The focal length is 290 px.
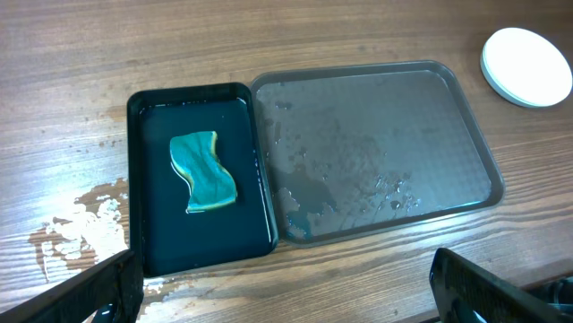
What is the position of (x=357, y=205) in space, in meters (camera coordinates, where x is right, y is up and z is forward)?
(0.111, -0.067, 0.455)

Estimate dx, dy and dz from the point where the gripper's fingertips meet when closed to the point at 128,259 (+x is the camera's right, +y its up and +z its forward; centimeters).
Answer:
(-4.7, 0.4, -0.7)

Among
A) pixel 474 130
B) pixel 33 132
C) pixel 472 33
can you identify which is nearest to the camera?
pixel 33 132

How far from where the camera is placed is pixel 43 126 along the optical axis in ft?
1.432

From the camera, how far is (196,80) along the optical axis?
50.0cm

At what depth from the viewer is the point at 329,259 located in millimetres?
422

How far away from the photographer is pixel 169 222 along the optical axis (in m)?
0.408

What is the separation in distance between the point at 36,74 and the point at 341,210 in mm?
535

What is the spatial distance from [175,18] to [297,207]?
0.418 metres

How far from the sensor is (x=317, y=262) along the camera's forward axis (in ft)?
1.371

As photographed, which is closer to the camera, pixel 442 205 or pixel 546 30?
pixel 442 205

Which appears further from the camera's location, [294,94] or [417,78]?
[417,78]

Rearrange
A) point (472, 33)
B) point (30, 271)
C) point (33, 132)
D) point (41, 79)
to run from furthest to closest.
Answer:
point (472, 33) > point (41, 79) > point (33, 132) > point (30, 271)

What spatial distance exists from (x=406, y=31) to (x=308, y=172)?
388 mm

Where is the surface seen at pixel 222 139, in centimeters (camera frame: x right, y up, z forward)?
(-10.2, 3.6, 46.1)

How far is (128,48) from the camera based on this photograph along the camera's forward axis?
50.4 centimetres

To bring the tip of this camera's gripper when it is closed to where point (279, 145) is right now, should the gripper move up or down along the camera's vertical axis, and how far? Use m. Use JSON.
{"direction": "up", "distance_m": 0.060}

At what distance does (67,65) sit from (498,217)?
2.498 ft

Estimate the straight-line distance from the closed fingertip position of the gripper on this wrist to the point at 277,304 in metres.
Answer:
0.337

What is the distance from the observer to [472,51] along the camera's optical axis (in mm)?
611

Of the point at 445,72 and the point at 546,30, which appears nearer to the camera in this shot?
the point at 445,72

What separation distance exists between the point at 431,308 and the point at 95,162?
0.537 meters

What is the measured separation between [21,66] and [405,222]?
2.181 feet

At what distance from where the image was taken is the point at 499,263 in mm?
452

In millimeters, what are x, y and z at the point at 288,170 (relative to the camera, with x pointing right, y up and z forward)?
(3, -12, 461)

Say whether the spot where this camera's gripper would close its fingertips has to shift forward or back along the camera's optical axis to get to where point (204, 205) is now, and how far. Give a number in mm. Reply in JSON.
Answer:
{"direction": "forward", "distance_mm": 301}

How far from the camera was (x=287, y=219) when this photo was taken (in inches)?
17.05
